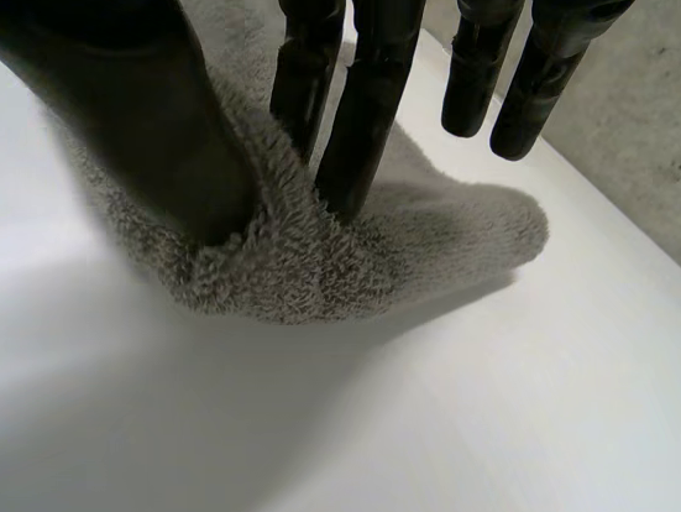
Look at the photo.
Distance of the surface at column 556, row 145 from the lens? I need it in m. 0.657 m
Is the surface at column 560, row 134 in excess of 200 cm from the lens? No
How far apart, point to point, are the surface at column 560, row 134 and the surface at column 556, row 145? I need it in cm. 1.5 cm
